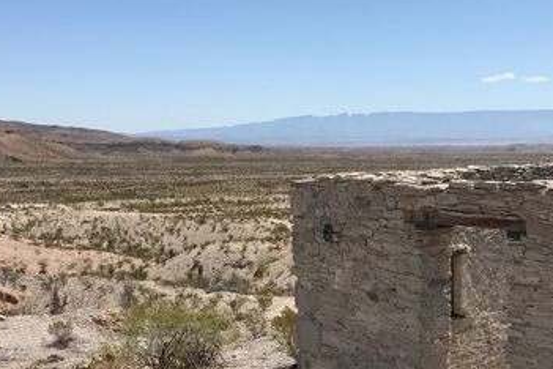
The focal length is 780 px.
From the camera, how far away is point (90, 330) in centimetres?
1793

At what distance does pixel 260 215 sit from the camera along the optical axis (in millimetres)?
42095

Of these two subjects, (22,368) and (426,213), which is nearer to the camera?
(426,213)

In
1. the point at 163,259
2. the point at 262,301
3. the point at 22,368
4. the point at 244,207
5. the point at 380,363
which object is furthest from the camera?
the point at 244,207

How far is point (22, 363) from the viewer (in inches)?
608

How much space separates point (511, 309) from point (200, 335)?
8.02 meters

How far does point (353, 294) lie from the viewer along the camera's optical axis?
8096 mm

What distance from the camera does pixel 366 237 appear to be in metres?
7.90

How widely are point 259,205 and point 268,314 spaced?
96.0 ft

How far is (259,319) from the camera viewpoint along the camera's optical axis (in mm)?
18169

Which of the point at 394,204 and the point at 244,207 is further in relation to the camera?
the point at 244,207

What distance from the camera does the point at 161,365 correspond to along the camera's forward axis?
13397 millimetres

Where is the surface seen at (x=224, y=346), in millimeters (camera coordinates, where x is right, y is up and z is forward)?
(-1066, -3323, 15961)

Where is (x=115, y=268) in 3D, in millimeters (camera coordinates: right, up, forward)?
(-5686, -2994, 27727)

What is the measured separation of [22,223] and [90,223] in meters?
3.97

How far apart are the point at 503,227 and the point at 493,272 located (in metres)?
3.20

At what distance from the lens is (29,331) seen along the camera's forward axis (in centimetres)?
1778

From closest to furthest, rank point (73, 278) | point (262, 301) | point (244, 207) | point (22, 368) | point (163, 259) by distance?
point (22, 368)
point (262, 301)
point (73, 278)
point (163, 259)
point (244, 207)

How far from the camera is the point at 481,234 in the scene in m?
9.85

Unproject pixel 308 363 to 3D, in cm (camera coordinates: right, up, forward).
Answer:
(36, -203, 875)

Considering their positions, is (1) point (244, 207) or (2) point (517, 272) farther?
(1) point (244, 207)

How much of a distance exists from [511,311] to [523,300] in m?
0.18

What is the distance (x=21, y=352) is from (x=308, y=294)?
9.64 m
